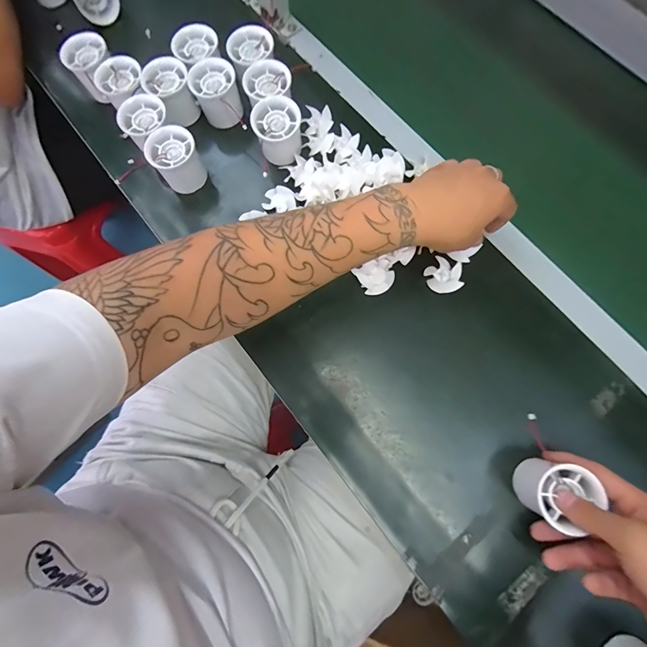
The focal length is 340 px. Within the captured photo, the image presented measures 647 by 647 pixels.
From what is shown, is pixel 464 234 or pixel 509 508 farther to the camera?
pixel 509 508

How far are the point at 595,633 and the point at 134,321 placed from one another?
49.8cm

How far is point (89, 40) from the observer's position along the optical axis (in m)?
0.423

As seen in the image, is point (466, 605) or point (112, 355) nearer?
point (112, 355)

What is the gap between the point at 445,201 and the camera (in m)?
0.275

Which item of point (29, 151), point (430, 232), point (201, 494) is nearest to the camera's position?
point (430, 232)

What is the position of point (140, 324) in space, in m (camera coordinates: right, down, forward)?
(-0.128, 0.001, 0.241)

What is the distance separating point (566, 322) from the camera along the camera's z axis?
375 mm

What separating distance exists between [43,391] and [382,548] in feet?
1.306

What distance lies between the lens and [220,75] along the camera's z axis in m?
0.415

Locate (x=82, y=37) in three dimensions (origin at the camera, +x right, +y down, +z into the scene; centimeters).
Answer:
(-29.7, -35.3, 42.2)

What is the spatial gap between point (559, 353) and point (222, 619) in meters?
0.413

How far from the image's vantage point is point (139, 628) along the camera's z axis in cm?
20.1

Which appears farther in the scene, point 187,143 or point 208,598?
point 187,143

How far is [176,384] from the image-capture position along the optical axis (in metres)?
0.499

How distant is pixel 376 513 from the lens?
13.60 inches

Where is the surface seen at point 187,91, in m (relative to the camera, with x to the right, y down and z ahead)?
(-0.165, -0.282, 0.416)

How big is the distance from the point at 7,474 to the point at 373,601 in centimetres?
41.2

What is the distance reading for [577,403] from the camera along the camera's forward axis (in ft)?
1.195

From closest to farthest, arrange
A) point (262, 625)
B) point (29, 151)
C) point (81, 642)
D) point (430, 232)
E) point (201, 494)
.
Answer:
point (81, 642) → point (430, 232) → point (262, 625) → point (201, 494) → point (29, 151)

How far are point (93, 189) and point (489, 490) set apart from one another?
909 mm

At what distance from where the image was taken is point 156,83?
1.356 ft

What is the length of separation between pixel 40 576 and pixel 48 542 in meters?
0.017
